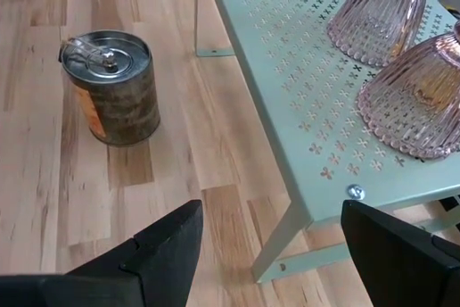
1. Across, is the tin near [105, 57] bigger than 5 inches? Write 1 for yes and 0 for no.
0
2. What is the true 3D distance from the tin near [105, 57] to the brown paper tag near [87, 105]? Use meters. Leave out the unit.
0.047
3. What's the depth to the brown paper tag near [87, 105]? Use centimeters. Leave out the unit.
26.4
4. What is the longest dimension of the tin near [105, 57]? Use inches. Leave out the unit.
4.4
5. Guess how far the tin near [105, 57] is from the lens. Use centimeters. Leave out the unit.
25.8
